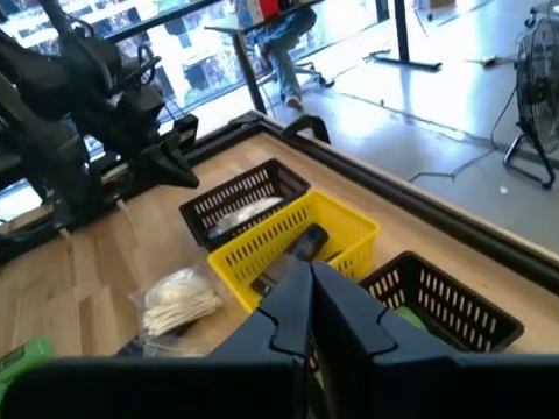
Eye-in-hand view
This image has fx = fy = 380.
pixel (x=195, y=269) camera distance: 1.6 feet
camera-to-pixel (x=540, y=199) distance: 5.1 feet
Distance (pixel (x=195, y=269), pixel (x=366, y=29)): 13.8 feet
